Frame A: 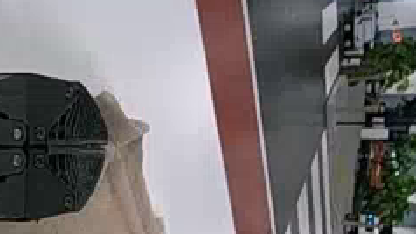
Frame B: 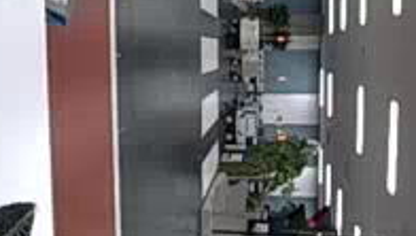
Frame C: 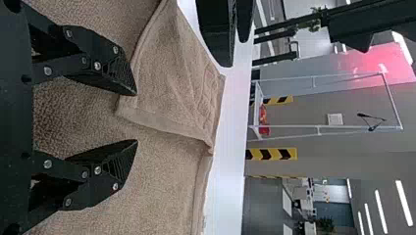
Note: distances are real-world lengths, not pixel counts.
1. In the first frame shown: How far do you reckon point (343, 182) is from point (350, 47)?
3.21 metres.
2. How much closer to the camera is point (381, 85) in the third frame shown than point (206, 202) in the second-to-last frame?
5.10 metres.
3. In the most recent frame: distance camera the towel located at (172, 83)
0.26 metres.
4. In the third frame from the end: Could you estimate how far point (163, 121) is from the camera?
0.42 metres.
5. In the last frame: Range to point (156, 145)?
0.24 metres.
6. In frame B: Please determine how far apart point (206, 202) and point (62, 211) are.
4.80 metres.
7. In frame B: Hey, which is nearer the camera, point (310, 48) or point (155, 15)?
Point (155, 15).
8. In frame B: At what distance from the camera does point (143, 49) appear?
3.80 metres.
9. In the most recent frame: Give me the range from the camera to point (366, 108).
1.96 metres.
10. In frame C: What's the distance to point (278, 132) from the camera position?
2.21 metres.
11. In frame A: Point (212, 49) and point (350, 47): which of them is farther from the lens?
Point (350, 47).
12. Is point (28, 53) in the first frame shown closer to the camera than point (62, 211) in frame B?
Yes.
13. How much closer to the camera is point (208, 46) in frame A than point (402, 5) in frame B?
3.38 metres.
